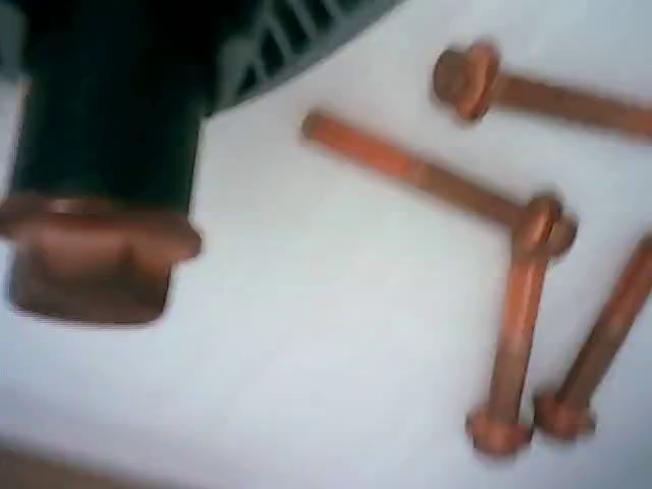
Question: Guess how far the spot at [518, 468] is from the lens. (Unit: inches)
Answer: 7.7

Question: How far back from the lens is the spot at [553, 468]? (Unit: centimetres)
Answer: 19.6

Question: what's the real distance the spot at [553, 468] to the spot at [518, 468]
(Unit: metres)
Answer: 0.015

